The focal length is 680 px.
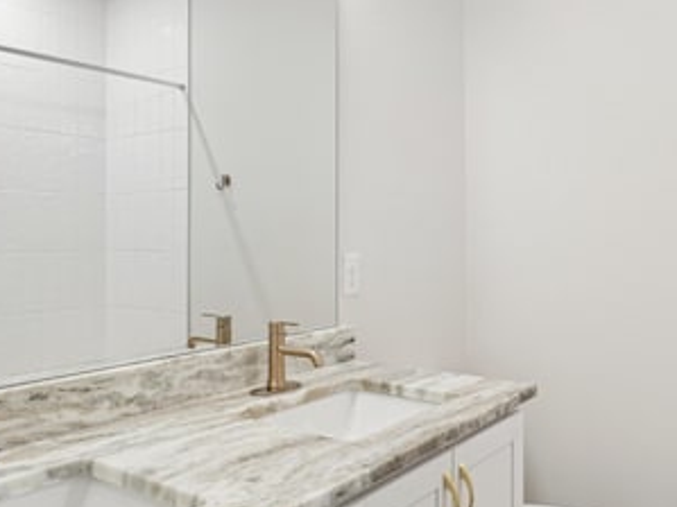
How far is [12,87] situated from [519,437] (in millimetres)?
1271

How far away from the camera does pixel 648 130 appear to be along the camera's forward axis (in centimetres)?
208

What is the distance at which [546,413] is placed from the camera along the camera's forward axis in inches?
90.2

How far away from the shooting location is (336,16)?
1.87 meters

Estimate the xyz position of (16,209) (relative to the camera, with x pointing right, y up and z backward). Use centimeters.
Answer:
(-56, 8, -117)

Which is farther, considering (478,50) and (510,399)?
(478,50)

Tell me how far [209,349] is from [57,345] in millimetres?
373

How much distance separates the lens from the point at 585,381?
7.25 feet

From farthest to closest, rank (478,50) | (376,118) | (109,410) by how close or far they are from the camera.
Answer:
(478,50), (376,118), (109,410)

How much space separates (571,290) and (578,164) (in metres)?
0.42

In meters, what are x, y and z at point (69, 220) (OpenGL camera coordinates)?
(-0.50, 0.06, -1.24)

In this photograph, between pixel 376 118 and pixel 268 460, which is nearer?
pixel 268 460

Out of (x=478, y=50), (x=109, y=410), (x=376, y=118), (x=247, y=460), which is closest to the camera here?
(x=247, y=460)

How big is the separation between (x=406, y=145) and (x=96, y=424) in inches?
51.7

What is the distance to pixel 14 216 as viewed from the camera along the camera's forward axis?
1.17 metres

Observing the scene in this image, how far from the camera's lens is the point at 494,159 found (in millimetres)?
2392

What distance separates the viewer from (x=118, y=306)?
133 cm

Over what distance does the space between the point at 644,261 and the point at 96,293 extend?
162 centimetres

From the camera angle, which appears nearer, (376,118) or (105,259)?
(105,259)

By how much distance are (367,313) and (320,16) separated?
85cm

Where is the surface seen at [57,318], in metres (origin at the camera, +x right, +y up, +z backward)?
(-0.51, -0.12, -1.22)

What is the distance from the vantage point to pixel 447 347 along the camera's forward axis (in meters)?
2.35

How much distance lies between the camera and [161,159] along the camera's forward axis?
4.64ft
